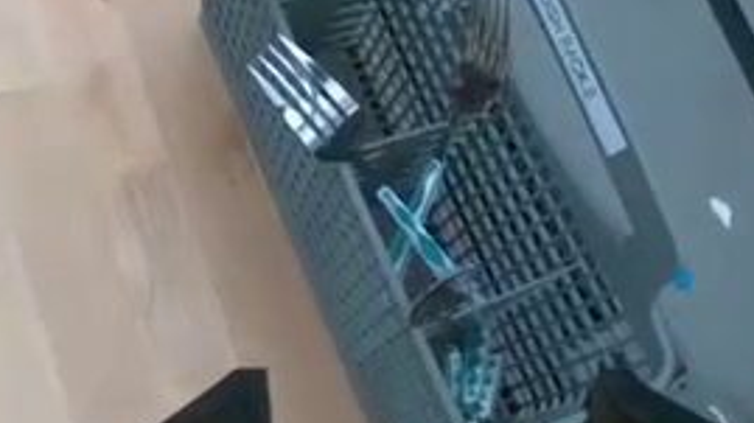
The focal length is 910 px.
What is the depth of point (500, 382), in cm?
44.8
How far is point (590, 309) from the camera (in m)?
0.409
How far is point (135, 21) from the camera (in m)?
0.557
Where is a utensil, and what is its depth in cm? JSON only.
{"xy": [315, 105], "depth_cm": 39.0}
